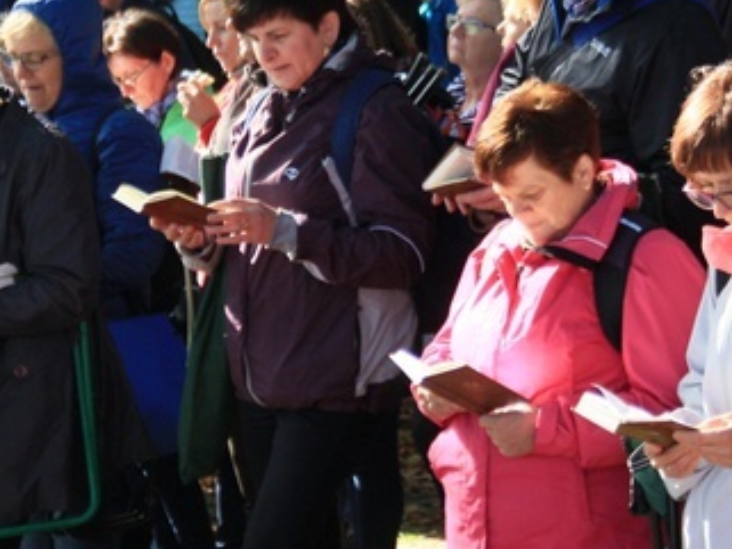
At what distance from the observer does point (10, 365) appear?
5.38m

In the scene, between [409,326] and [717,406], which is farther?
[409,326]

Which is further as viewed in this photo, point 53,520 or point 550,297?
point 53,520

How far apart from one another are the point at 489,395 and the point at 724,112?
0.76 meters

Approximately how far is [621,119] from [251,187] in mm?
1021

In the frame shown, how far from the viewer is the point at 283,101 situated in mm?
5357

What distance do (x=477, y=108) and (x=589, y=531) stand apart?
73.7 inches

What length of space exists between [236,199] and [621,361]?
1.23 m

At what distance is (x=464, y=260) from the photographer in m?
5.51

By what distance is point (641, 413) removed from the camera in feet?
11.8

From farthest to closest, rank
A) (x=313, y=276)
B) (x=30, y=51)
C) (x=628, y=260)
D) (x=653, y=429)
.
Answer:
1. (x=30, y=51)
2. (x=313, y=276)
3. (x=628, y=260)
4. (x=653, y=429)

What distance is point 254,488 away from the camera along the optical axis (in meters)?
5.57

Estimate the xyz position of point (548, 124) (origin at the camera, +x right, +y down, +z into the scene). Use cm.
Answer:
(39, -32, 423)

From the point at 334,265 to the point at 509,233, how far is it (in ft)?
2.41

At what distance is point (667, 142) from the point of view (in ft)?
15.9

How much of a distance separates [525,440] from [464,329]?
0.42 metres

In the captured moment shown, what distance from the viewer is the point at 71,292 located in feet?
17.4

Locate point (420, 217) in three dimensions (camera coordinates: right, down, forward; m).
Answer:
(0.14, -0.15, 5.24)

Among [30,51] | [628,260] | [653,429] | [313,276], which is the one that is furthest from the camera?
[30,51]

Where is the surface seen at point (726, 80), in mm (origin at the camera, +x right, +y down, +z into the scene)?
(702, -377, 3838)

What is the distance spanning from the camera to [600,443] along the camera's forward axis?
423cm

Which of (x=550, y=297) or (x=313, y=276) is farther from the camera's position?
(x=313, y=276)

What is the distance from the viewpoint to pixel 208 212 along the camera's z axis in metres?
4.97
